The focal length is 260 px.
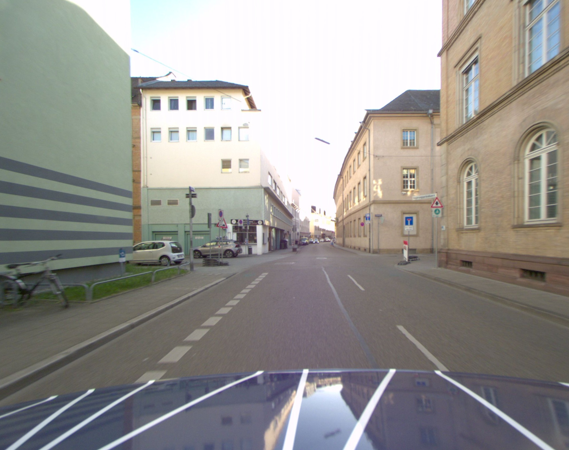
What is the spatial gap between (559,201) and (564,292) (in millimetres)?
2239

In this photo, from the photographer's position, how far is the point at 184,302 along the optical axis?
7.06m

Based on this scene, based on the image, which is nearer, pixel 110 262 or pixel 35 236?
pixel 35 236

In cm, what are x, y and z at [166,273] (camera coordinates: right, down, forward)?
(-495, 210, 1128)

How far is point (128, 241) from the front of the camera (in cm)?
1085

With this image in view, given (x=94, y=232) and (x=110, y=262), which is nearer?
(x=94, y=232)

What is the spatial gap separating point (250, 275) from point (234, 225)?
13.6 metres

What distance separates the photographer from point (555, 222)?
6.16 metres

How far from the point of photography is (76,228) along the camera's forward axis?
8.62 metres

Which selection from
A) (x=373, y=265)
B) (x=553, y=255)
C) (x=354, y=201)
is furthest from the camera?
(x=354, y=201)

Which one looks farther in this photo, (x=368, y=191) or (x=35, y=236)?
(x=368, y=191)

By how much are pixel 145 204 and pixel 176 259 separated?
1230 cm

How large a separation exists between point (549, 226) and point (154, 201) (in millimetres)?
27944

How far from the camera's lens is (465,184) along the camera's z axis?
33.4 feet

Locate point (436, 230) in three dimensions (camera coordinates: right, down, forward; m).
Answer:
(14.14, 0.50, 22.65)

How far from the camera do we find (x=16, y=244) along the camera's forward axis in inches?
274

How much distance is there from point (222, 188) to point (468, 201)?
1994cm

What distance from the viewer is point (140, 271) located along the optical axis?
1175cm

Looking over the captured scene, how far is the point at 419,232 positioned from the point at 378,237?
12.6ft

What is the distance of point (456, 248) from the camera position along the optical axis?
1036 cm

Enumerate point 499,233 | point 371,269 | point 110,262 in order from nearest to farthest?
point 499,233 < point 110,262 < point 371,269

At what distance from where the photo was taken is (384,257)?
1926cm

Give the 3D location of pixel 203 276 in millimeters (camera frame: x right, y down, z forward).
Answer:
(-3457, 2276, 11436)
